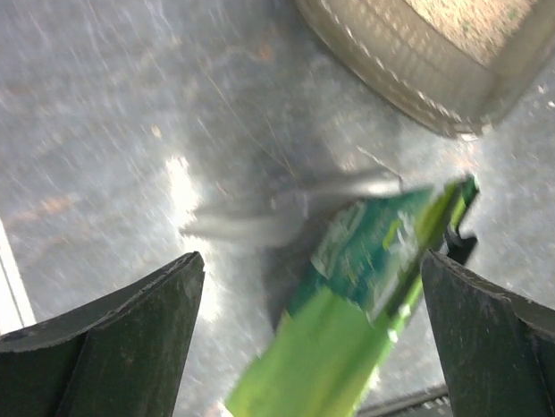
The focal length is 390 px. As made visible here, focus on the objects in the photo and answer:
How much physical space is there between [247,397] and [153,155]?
0.765 ft

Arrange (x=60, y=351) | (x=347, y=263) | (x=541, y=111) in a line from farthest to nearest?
1. (x=541, y=111)
2. (x=347, y=263)
3. (x=60, y=351)

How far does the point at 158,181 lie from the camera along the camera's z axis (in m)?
0.388

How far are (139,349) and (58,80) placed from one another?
1.103 feet

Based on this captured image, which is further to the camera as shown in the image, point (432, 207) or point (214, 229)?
point (214, 229)

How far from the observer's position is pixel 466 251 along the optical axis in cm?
22.3

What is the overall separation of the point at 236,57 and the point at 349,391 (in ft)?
0.997

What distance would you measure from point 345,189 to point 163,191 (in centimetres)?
18.8

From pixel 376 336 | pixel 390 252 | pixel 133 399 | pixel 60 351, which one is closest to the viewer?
pixel 60 351

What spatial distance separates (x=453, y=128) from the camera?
0.349m

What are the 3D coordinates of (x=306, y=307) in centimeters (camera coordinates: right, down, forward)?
(2.3, 7.8, 30.5)

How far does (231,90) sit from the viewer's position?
0.379 meters

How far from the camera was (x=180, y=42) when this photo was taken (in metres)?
0.364

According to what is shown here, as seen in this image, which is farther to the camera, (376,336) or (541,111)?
(541,111)

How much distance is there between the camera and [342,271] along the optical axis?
319 mm

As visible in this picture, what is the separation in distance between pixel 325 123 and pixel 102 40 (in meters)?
0.217

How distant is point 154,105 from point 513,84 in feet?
1.110

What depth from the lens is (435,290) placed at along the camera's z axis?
4.97 inches

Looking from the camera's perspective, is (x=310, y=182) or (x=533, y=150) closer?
(x=310, y=182)

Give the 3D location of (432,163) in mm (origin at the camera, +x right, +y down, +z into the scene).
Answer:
(178, -52, 428)

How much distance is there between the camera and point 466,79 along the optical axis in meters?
0.337

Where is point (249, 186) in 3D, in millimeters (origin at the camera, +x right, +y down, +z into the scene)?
(-27, -22, 402)

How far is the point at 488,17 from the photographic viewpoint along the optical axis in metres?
0.398
